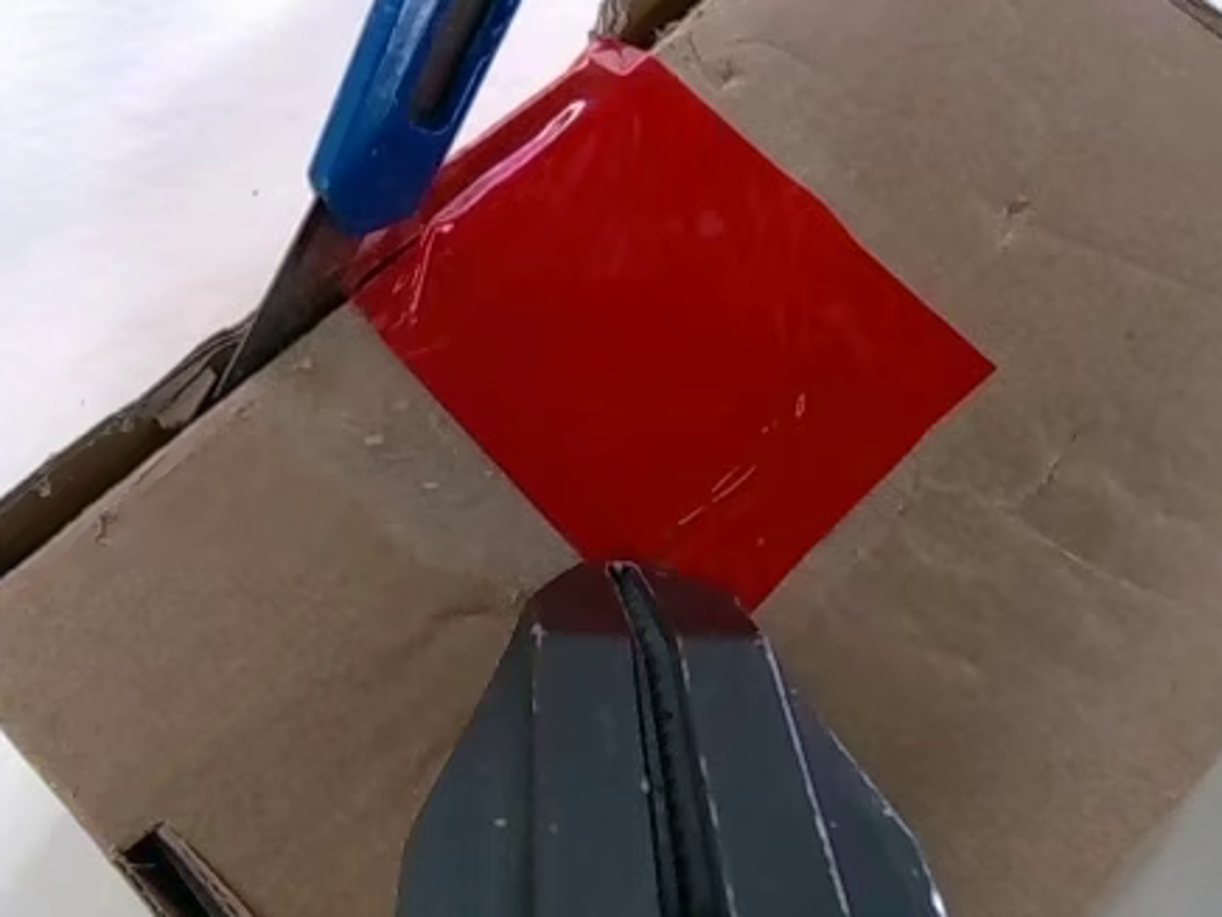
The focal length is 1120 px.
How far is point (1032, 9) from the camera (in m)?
0.123
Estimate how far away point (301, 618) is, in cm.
10.0
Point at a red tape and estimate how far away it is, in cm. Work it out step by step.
Position in the image: (662, 337)
Endpoints: (478, 150), (842, 515)
Size in the image = √((842 - 478)² + (515 - 150)²) = 515 px
Actual size ≈ 5.4 cm
Depth = focal length × actual size / size in the image = 1120 × 5.4 / 515 = 11.7 cm
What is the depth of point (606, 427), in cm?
10.8
